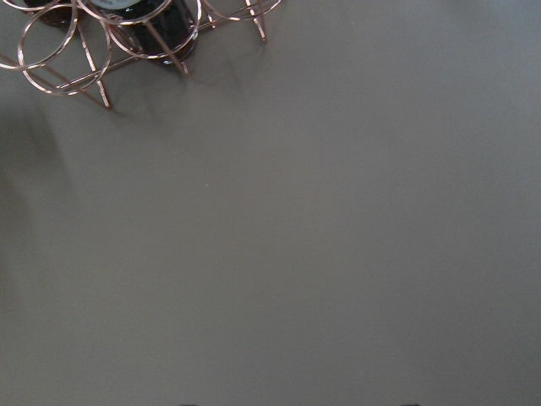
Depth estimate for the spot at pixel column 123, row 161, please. 404 mm
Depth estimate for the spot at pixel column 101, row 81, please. 410 mm
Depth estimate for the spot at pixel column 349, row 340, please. 382 mm
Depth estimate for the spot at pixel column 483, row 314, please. 377 mm
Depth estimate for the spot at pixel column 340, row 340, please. 383 mm
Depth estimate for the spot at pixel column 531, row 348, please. 373 mm
